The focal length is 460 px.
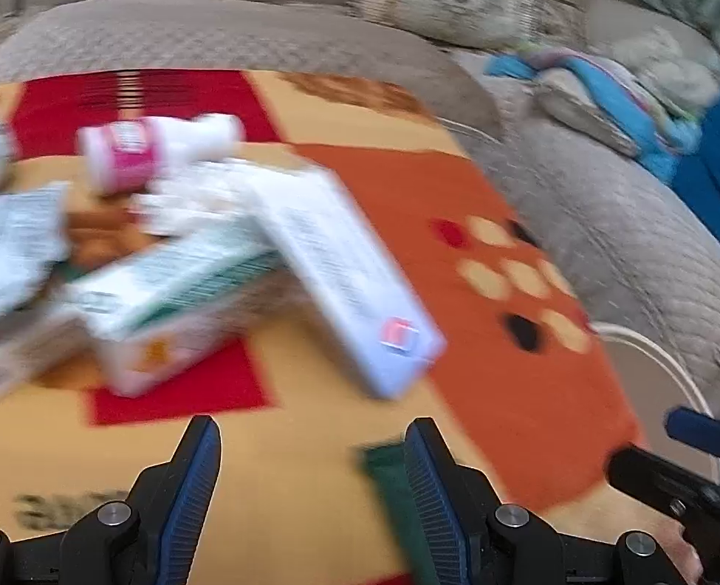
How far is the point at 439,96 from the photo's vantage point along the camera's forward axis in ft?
3.470

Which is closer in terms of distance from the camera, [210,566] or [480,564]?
[480,564]

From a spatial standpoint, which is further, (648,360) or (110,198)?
(648,360)

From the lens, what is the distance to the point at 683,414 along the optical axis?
0.639 ft

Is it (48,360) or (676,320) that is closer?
(48,360)

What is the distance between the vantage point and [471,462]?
21.2 centimetres

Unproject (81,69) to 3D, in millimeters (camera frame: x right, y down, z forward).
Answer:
(-583, -498, 765)

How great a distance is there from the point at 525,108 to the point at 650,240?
54.9 cm

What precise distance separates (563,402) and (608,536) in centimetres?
8.8

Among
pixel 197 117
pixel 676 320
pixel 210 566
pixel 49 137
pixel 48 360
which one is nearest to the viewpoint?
pixel 210 566

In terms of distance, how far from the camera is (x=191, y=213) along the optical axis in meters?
0.255

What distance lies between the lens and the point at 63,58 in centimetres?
74.5

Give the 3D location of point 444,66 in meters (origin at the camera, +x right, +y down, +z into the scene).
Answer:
(0.233, -0.596, 1.089)

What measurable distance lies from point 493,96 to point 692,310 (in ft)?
2.773

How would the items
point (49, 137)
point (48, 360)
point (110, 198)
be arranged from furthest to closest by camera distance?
point (49, 137), point (110, 198), point (48, 360)

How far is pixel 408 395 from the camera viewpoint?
9.07 inches

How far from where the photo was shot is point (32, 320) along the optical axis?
0.168 metres

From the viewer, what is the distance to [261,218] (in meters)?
0.187

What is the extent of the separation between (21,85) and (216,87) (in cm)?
23.5

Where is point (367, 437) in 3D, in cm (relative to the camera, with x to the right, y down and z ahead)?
(0.4, 6.8, 20.7)

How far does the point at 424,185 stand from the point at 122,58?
0.813m

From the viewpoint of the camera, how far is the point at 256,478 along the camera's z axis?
0.180m

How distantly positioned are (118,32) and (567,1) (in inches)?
68.78
